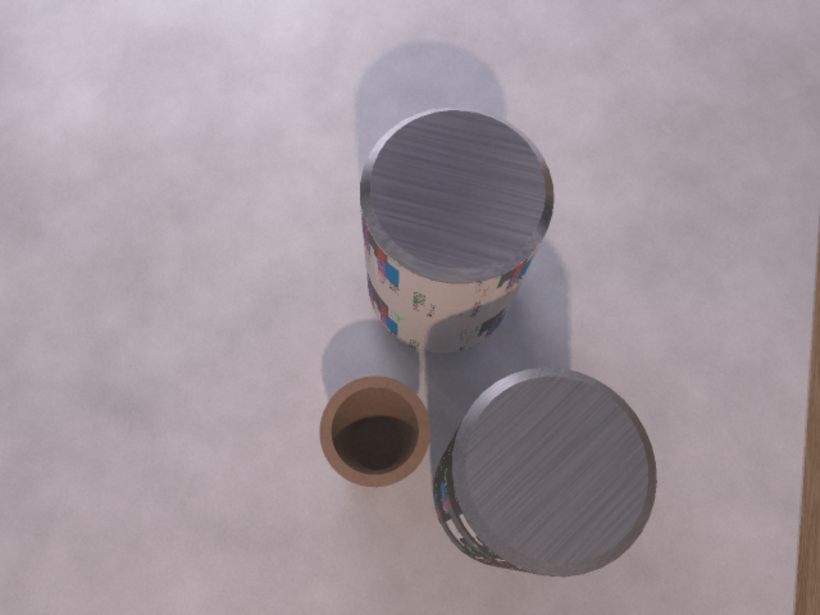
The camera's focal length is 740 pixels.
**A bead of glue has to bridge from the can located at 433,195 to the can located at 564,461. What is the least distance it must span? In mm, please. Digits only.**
38

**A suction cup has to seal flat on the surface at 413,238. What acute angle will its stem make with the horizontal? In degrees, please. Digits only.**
90

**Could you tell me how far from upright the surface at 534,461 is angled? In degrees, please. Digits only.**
90

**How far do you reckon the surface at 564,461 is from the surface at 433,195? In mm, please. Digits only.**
107

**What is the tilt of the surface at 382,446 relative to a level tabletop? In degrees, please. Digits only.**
0

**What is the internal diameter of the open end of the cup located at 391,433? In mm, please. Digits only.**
37

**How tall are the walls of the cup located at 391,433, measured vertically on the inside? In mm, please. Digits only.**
44

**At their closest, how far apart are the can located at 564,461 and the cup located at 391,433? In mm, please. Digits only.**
7

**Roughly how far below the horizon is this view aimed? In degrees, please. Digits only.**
72

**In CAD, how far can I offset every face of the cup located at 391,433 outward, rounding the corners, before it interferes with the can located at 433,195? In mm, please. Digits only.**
27

